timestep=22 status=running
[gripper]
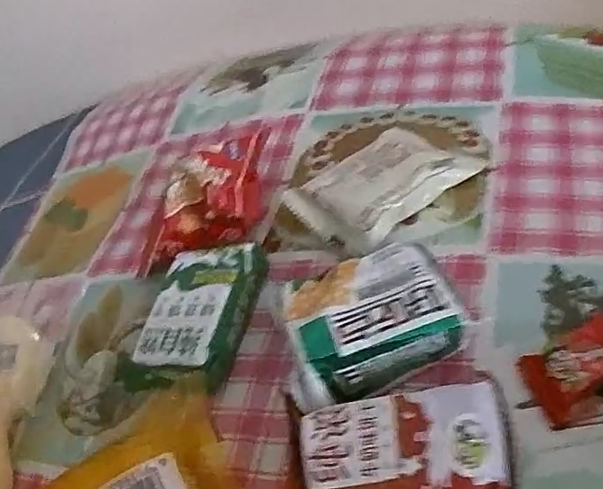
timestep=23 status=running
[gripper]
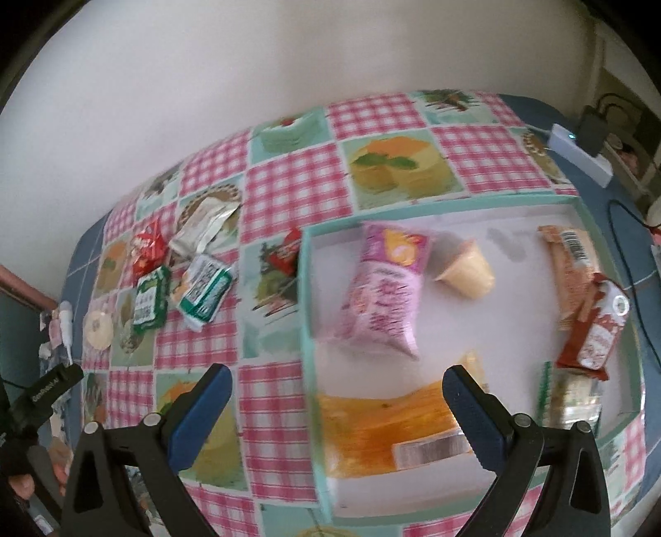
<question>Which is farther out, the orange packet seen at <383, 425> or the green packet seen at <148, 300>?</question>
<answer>The green packet.</answer>
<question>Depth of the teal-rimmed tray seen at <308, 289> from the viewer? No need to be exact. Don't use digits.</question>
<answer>One hundred ninety-three millimetres.</answer>
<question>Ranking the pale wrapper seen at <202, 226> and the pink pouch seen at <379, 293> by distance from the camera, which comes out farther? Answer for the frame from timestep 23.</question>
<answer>The pale wrapper.</answer>
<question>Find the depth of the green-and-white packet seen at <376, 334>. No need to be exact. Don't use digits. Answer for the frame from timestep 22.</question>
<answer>One hundred eighty-seven millimetres.</answer>
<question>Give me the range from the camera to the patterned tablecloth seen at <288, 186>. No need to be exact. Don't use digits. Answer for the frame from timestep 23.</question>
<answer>Two hundred sixty-nine millimetres.</answer>
